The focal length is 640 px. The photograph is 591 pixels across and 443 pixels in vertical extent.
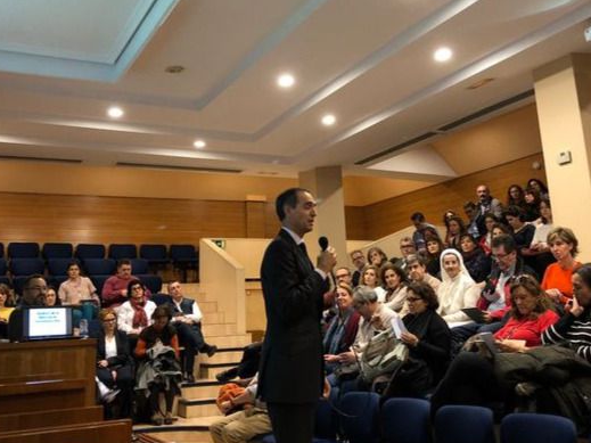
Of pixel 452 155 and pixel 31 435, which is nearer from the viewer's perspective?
pixel 31 435

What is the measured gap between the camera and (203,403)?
5611 mm

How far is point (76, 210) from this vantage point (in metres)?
10.1

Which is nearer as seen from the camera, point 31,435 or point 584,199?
point 31,435

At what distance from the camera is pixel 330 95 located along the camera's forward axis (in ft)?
20.5

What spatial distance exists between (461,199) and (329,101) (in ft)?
14.5

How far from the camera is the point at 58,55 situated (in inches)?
223

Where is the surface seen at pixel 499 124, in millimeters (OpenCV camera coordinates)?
(2841, -1349, 8926)

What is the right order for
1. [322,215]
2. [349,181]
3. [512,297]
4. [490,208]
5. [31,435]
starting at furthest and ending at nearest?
[349,181] → [322,215] → [490,208] → [512,297] → [31,435]

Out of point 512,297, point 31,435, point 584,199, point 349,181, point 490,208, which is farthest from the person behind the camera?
point 349,181

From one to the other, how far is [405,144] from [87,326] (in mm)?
4953

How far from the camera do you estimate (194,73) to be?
5927 millimetres

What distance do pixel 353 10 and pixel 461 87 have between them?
1.71m

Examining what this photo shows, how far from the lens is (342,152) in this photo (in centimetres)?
814

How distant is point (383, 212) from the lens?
39.2ft

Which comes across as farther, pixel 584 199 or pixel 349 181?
pixel 349 181

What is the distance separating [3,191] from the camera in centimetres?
972

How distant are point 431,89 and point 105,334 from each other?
3734mm

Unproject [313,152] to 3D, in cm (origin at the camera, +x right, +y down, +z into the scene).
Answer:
(23, -88, 815)

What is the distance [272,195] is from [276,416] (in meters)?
9.68

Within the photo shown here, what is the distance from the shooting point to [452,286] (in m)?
4.77

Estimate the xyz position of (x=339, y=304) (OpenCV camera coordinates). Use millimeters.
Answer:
(334, 625, 4843)

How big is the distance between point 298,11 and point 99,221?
6429mm
